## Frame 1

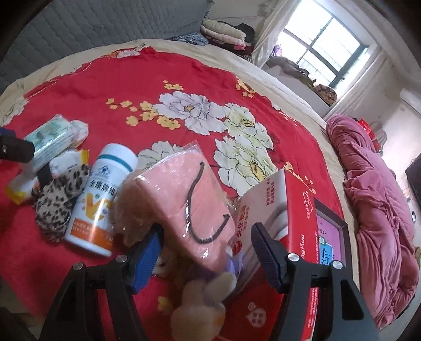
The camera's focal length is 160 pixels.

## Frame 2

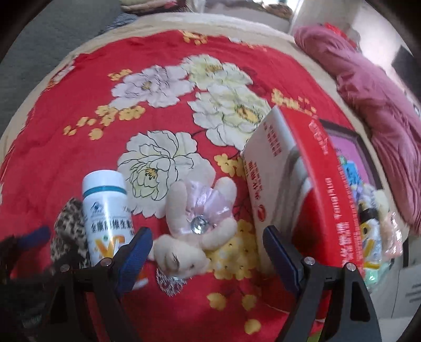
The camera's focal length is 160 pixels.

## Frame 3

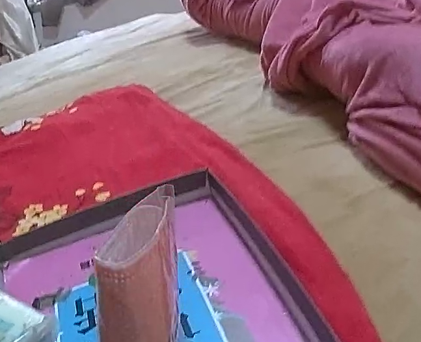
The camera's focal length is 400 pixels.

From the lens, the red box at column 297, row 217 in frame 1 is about 132 mm away.
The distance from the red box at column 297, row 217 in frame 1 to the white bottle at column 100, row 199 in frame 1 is 176 mm.
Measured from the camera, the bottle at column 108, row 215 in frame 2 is 113 mm away.
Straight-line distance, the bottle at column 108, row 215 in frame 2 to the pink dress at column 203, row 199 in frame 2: 81 mm.
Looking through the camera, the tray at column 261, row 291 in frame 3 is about 274 mm away.
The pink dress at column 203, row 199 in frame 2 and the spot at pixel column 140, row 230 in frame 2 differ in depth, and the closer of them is the spot at pixel column 140, row 230 in frame 2.
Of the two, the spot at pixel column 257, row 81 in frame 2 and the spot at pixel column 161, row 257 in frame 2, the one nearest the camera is the spot at pixel column 161, row 257 in frame 2.
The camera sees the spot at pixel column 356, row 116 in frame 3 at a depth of 423 mm.
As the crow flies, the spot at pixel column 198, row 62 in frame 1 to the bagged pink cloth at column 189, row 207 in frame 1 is 578 mm.
